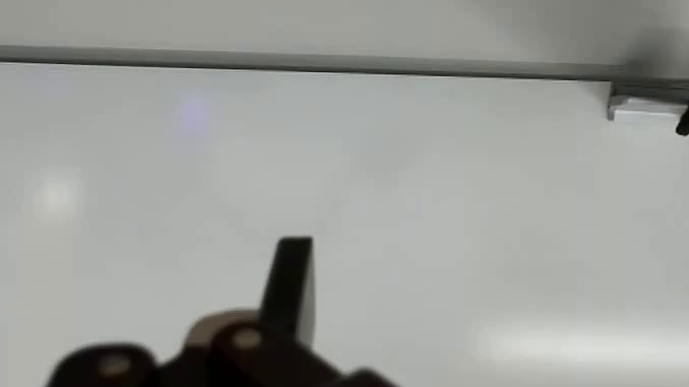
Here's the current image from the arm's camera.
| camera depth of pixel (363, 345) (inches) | 47 |
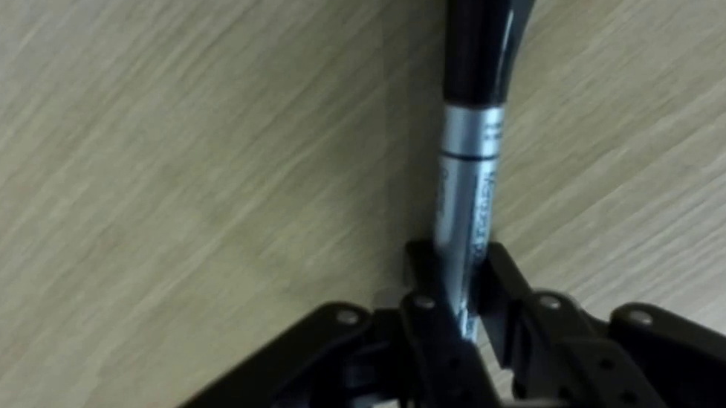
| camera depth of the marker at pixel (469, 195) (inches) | 6 |
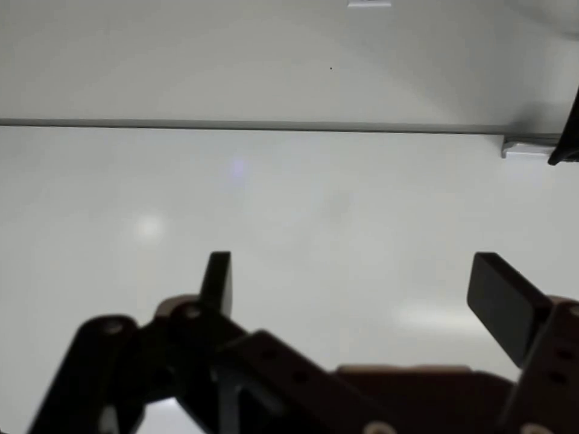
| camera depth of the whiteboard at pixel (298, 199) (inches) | 48 |
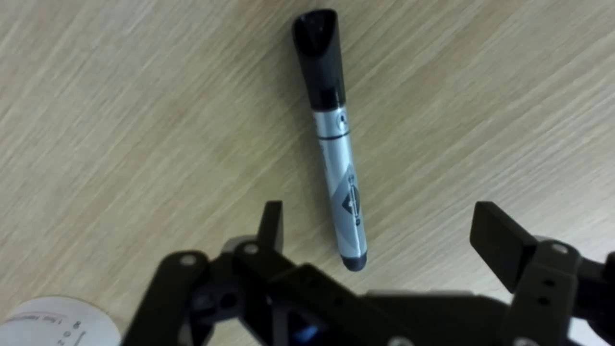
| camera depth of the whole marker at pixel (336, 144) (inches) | 6 |
